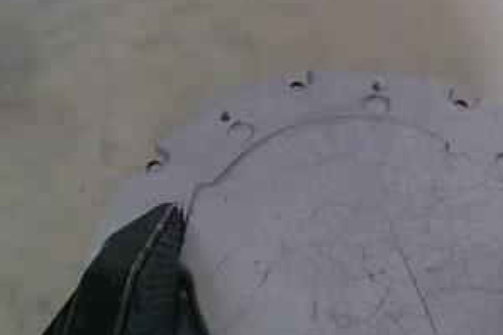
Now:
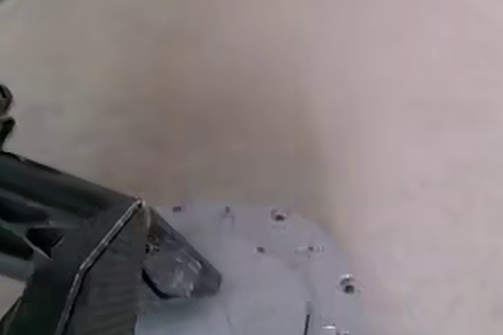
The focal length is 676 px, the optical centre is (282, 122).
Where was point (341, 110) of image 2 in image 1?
out of view
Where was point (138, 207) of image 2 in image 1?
on the gripper
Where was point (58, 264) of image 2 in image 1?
on the gripper
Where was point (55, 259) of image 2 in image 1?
on the gripper
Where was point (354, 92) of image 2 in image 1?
out of view
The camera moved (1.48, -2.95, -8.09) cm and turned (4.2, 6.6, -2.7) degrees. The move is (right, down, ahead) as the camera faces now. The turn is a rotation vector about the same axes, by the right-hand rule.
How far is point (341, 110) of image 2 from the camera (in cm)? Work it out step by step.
In image 1: out of view, so can't triangulate
Depth ≈ 29.7 cm
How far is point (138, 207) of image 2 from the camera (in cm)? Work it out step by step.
In image 1: it moves with the camera, so can't triangulate
Depth ≈ 10.0 cm
